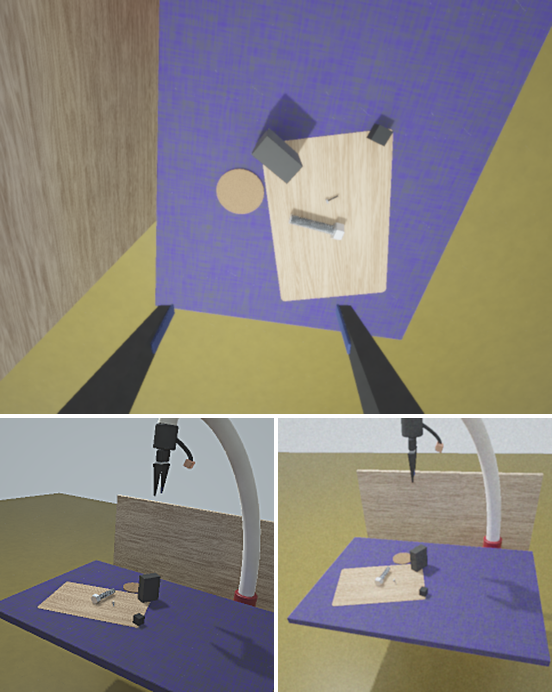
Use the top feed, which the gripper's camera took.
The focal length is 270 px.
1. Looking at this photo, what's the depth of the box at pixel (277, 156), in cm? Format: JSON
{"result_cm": 39.9}
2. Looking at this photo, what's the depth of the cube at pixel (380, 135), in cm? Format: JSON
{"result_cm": 45.7}
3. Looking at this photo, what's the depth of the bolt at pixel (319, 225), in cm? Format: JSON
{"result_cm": 52.7}
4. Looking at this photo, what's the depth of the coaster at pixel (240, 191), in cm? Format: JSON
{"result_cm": 52.1}
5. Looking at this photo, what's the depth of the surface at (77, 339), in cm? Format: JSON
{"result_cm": 149.0}
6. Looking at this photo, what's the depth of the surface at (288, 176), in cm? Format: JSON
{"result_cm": 41.1}
